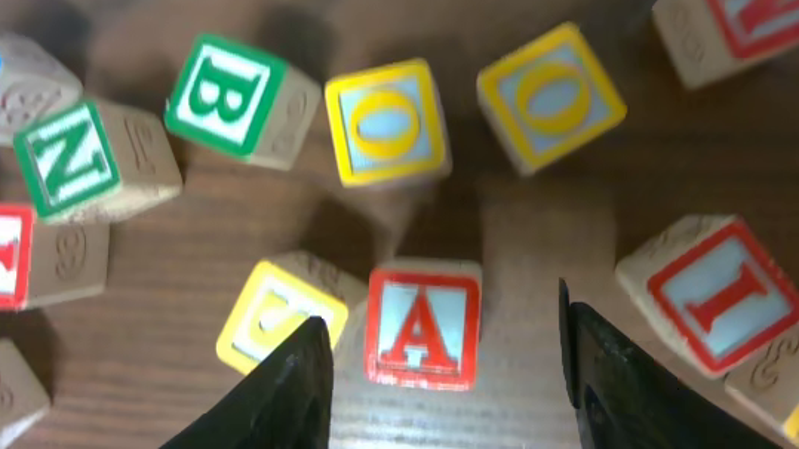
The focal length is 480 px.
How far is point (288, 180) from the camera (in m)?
0.164
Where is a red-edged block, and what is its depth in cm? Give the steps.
Location: (421, 340)
Edges: (419, 387), (426, 271)
Size in pixels = √((426 − 419)² + (387 − 271)²) = 116 px
Actual size ≈ 3.0 cm
Depth = focal length × actual size ÷ size in pixels = 480 × 3.0 ÷ 116 = 12.4 cm
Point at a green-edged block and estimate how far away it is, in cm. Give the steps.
Location: (243, 101)
Edges: (223, 153), (263, 53)
Size in pixels = √((263 − 223)² + (153 − 53)²) = 108 px
Actual size ≈ 3.1 cm
Depth = focal length × actual size ÷ size in pixels = 480 × 3.1 ÷ 108 = 13.8 cm
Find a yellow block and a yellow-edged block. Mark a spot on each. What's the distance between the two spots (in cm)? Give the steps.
Yellow block: at (540, 137), depth ≈ 12.7 cm
Yellow-edged block: at (386, 113), depth ≈ 13.1 cm
Gap across the image ≈ 4.2 cm
Depth gap = 13.1 − 12.7 = 0.4 cm
Total distance = √(gap across the image² + depth gap²) = √(4.2² + 0.4²) = 4.2 cm
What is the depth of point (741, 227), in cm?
12.0
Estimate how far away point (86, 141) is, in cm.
14.0
